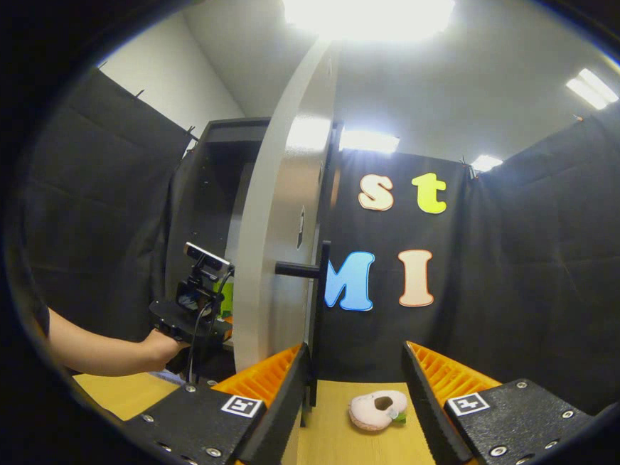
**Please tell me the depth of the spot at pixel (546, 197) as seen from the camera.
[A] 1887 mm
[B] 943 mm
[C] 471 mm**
C

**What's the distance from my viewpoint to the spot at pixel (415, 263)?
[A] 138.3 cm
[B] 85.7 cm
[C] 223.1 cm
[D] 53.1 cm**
B

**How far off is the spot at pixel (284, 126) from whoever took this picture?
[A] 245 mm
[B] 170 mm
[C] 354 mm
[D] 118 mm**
D

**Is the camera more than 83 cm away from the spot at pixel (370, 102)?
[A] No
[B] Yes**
B

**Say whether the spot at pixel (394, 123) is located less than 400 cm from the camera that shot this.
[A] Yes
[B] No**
A

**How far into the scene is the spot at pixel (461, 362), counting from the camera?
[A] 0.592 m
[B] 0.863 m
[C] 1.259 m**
A

